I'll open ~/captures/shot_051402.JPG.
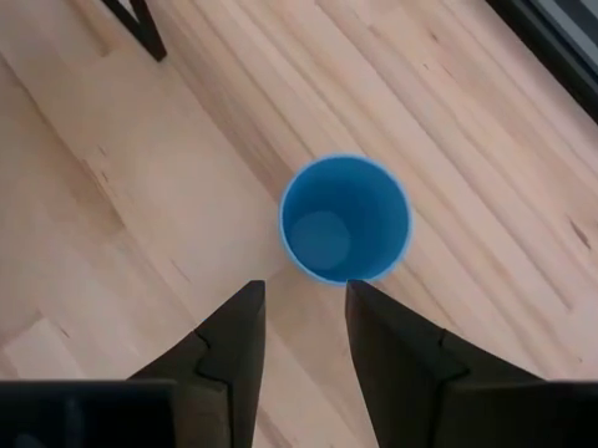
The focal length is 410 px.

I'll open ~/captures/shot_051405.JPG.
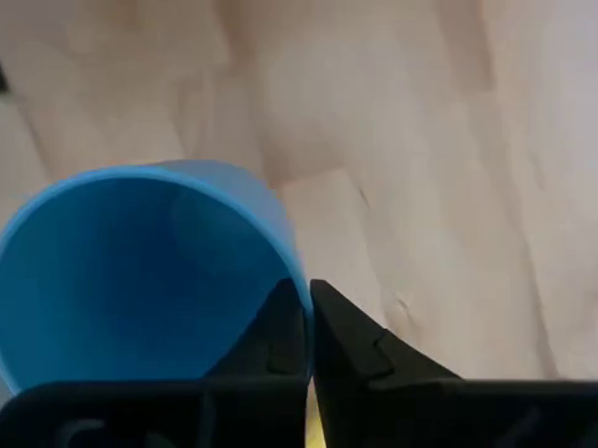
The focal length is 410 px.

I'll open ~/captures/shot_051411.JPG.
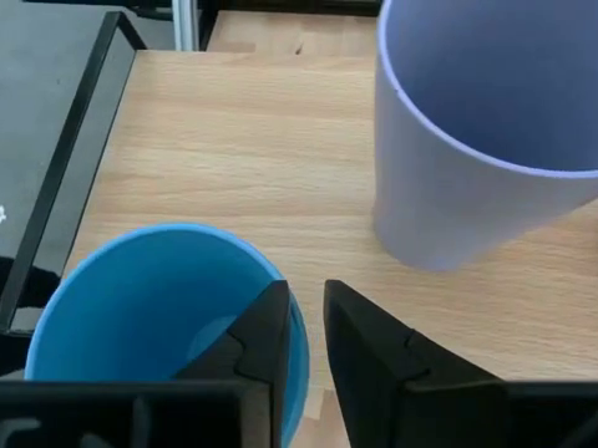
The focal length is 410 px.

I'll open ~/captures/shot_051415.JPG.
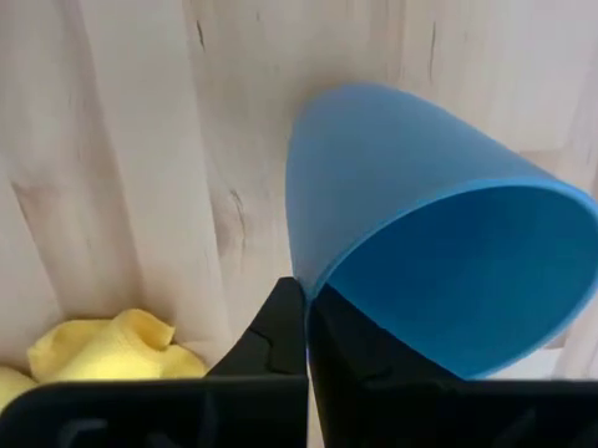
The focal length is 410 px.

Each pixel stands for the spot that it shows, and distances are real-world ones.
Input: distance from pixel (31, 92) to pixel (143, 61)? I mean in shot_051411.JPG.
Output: ~1603 millimetres
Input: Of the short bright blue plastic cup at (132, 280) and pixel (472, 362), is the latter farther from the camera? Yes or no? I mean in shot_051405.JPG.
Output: yes
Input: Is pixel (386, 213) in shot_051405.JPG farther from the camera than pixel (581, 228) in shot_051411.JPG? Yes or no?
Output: yes
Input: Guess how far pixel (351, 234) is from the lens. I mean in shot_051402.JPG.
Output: ~338 millimetres
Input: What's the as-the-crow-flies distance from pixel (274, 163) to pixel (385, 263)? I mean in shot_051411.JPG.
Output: ~86 millimetres
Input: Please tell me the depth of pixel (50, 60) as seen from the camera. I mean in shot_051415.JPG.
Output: ~159 millimetres
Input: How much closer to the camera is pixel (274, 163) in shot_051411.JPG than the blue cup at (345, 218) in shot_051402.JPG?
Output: 98 millimetres
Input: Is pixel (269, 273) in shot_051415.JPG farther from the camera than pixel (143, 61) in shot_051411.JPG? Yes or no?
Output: no
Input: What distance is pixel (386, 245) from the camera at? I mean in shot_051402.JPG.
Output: ~264 millimetres
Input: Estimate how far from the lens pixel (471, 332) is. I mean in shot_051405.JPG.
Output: ~260 millimetres
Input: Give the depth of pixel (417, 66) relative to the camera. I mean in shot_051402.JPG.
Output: ~375 millimetres
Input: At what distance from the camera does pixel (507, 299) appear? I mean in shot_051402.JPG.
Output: ~347 millimetres
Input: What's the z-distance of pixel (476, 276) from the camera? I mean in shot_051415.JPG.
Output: ~141 millimetres
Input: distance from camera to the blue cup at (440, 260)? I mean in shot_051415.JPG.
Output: ~151 millimetres
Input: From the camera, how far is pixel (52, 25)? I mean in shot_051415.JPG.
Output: ~154 millimetres
